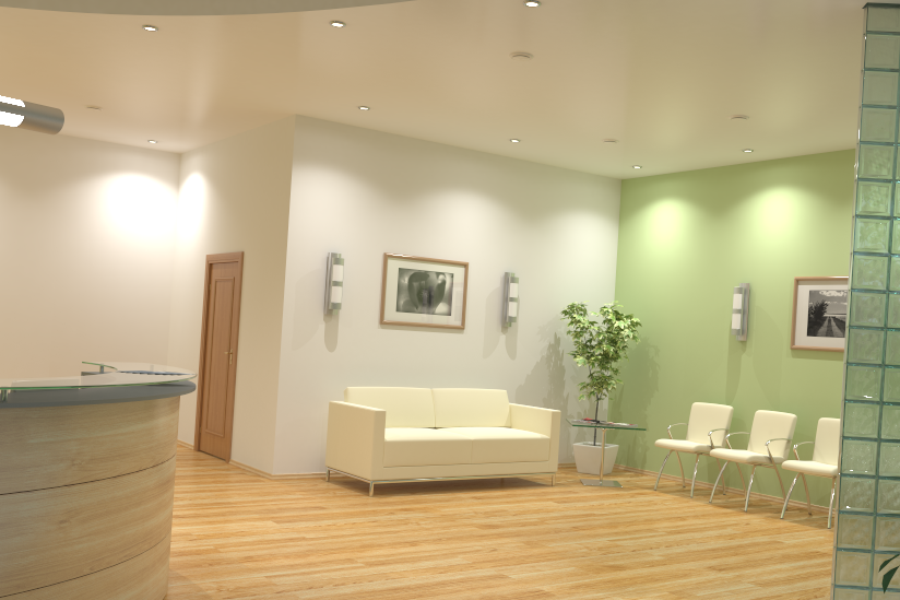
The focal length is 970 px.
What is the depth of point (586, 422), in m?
9.866
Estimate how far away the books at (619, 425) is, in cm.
978.1
